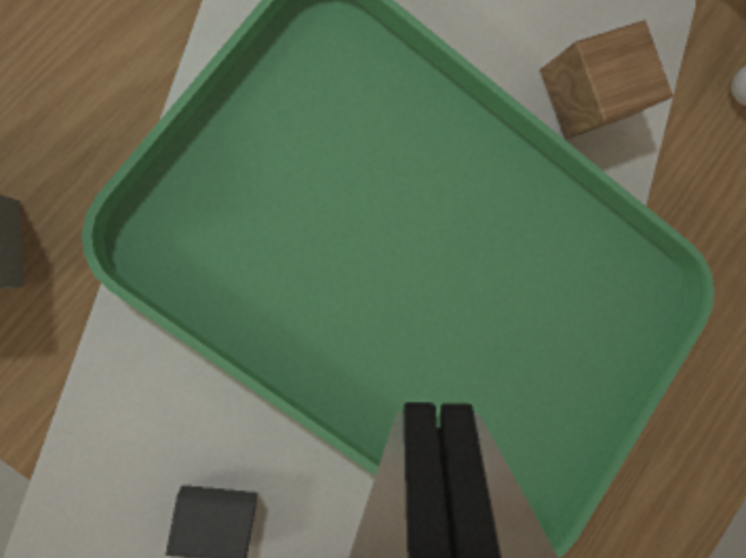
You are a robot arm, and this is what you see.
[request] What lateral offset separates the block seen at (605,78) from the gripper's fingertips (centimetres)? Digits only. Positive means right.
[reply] 10
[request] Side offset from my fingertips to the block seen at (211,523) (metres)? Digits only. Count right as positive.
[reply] -0.09
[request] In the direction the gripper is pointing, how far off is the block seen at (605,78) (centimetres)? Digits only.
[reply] 23
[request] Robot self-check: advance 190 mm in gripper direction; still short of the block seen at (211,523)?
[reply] No
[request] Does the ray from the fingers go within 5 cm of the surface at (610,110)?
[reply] No
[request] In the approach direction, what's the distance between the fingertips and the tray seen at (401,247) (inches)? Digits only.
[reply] 8
